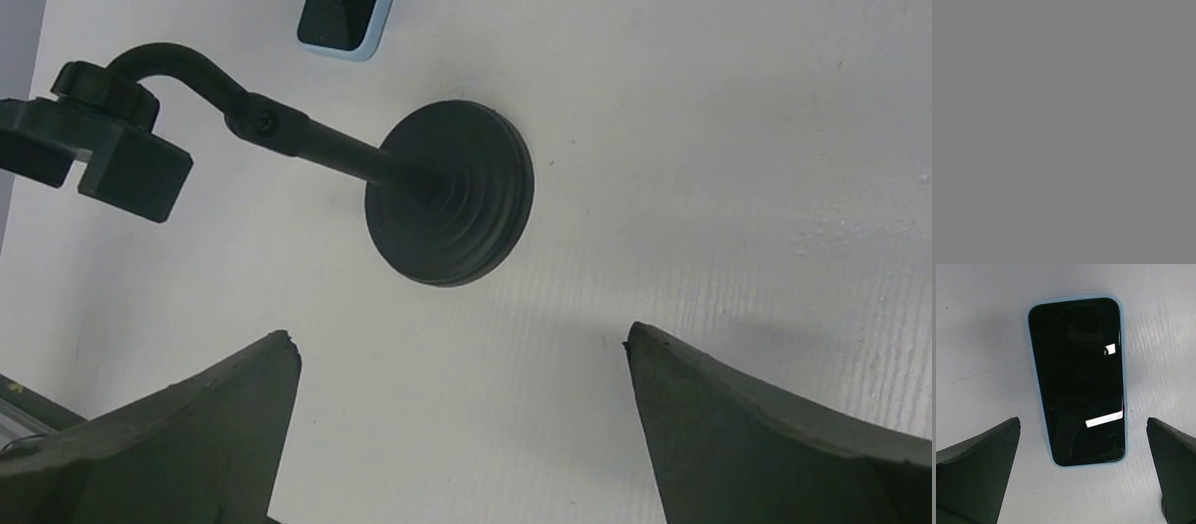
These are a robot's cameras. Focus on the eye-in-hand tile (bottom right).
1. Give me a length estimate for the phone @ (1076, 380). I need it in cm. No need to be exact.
15 cm.
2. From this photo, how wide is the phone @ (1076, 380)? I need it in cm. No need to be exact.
8 cm.
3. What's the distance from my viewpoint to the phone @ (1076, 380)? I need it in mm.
182 mm.
